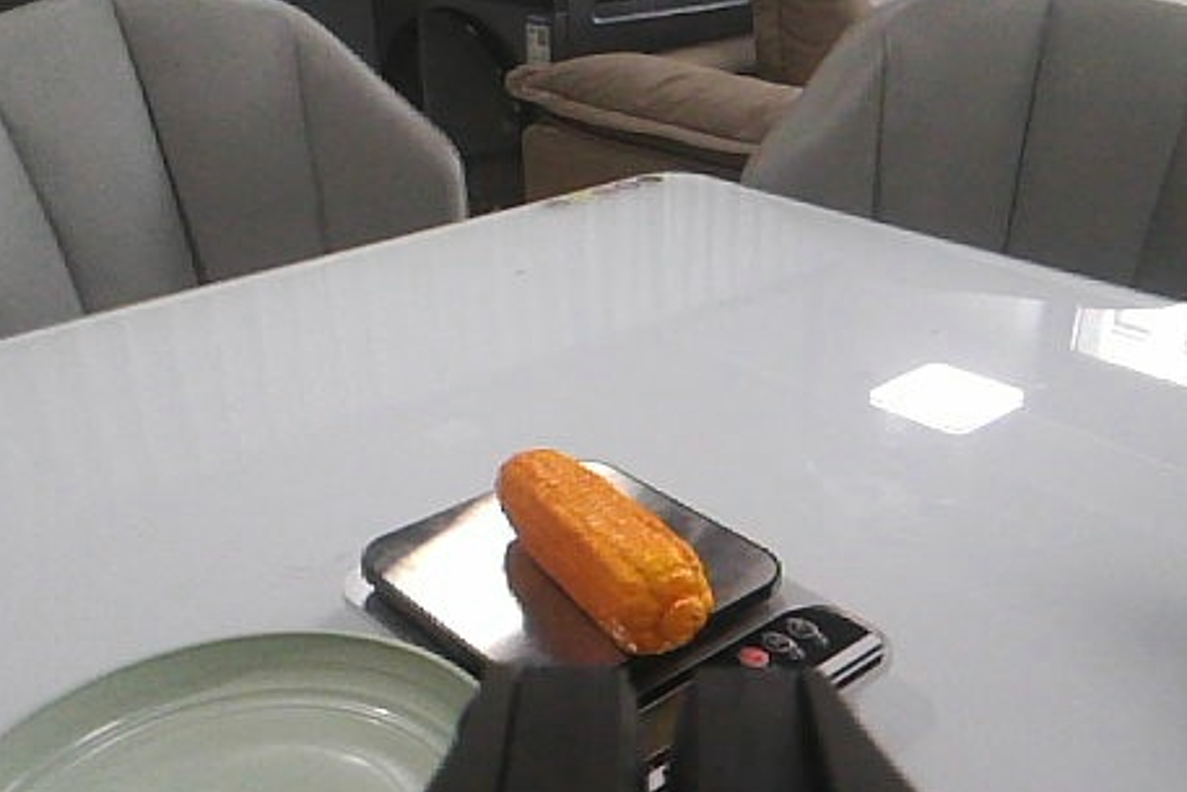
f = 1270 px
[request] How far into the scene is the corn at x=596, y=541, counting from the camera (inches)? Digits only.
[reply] 19.3
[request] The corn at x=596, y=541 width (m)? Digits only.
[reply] 0.045
